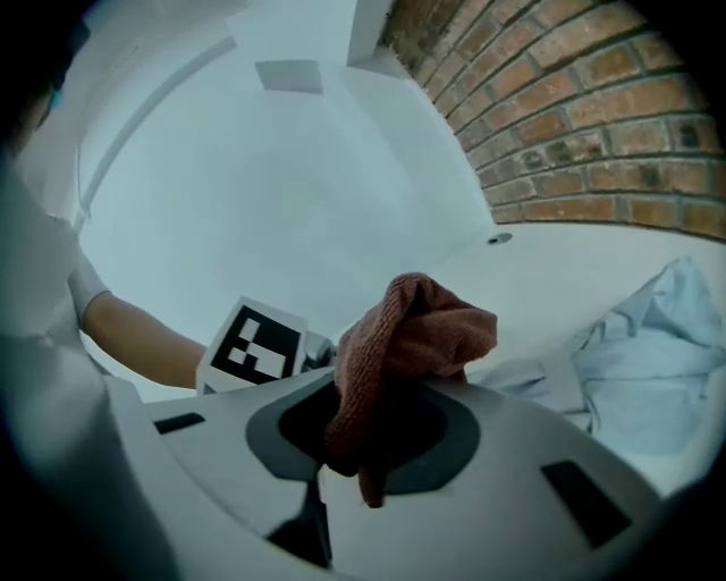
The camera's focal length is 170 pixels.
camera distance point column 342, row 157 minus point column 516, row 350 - 0.26 metres.
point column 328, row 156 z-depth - 0.41 metres.
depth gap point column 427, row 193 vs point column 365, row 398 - 0.37 metres.
